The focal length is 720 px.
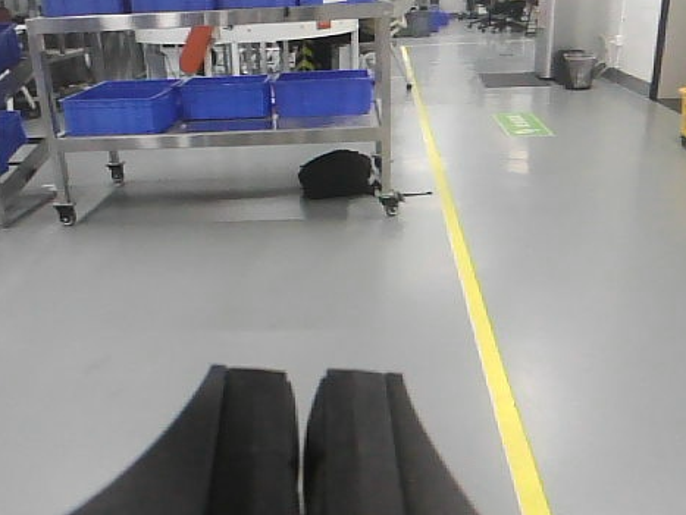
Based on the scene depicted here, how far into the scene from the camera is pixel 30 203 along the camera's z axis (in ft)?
10.73

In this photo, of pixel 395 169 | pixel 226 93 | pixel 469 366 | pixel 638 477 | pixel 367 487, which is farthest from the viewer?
pixel 395 169

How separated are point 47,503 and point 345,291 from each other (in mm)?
1177

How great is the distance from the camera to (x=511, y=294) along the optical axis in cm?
231.8

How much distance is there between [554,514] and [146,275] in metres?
1.58

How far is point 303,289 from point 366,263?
1.007ft

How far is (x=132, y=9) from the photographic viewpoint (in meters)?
2.80

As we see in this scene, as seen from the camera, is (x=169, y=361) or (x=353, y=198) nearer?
(x=169, y=361)

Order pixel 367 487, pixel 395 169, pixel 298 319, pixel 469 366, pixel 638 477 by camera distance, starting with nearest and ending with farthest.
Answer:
pixel 367 487, pixel 638 477, pixel 469 366, pixel 298 319, pixel 395 169

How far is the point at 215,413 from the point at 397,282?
2.32 metres

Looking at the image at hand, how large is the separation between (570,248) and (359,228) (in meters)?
0.78

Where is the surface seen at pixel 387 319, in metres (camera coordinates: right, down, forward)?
(0.128, 0.183, 2.159)

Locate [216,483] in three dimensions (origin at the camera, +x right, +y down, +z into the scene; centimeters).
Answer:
(-1.5, 2.6, 8.4)

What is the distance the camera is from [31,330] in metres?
2.11

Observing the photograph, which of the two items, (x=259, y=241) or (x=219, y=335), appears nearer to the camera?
(x=219, y=335)

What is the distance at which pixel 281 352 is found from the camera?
197.7 centimetres

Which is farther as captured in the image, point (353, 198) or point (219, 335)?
point (353, 198)

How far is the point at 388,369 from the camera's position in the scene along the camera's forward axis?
1.90 m

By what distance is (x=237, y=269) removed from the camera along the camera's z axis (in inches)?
98.93

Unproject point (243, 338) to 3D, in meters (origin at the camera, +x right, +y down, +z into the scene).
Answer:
(-0.286, 0.232, 2.051)

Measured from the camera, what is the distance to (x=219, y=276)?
2459 millimetres

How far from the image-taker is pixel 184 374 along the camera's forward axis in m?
1.87

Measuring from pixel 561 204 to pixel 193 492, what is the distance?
316.5 centimetres
